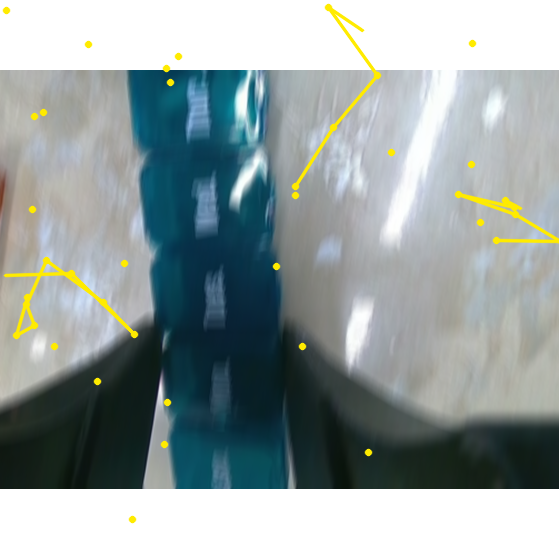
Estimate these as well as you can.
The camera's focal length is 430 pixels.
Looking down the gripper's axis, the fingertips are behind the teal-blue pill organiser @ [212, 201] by 1.5 cm.
